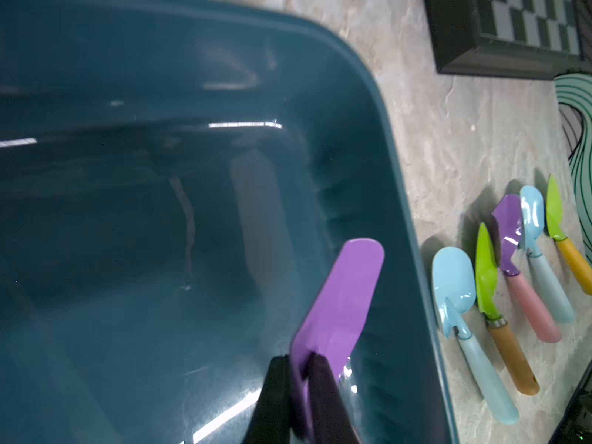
**Question:** Between the surface at (92, 402) and the surface at (574, 290), which is at greater depth?
**Answer:** The surface at (574, 290).

**Question:** Okay, how far behind the surface at (408, 412) does the surface at (564, 382) sit, in cm?
**Answer:** 22.5 cm.

**Question:** I want to know how far the surface at (116, 125) is from the camera. Answer in cm.
**Answer:** 13.5 cm.

